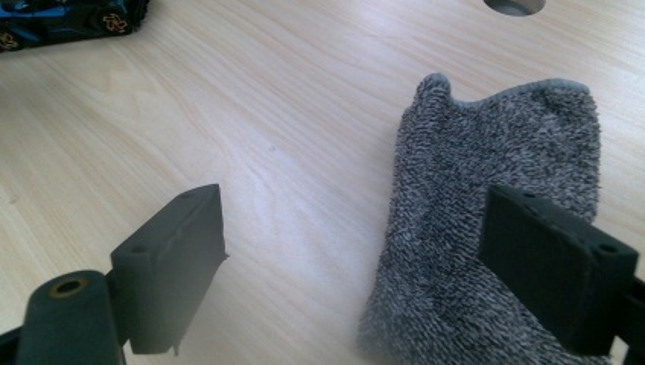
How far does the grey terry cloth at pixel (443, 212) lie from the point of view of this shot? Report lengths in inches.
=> approximately 5.9 inches
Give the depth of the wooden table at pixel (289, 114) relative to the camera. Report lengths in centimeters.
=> approximately 22.2 centimeters
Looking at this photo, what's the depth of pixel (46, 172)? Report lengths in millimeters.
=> approximately 211 millimeters
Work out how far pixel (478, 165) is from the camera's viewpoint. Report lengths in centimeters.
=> approximately 14.9 centimeters
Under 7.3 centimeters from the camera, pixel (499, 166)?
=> no
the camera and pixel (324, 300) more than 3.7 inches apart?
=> yes
